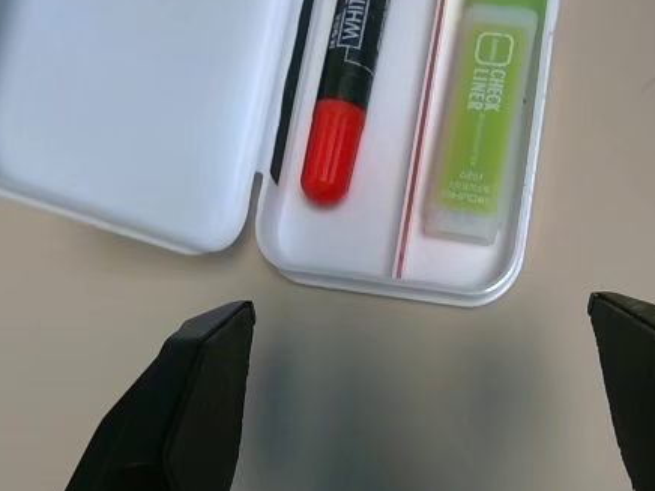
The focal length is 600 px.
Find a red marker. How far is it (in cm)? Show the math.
Position in the image: (341, 98)
Opposite edges: (324, 62), (373, 72)
Apparent size = √((373 - 324)² + (72 - 62)²) = 50 px
Physical size ≈ 1.6 cm
Depth = focal length × physical size / apparent size = 600 × 1.6 / 50 = 19.2 cm
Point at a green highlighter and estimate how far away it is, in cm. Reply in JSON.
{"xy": [478, 159], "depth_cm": 18.7}
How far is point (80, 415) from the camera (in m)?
0.20
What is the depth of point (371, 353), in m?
0.19
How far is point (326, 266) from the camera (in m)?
0.19
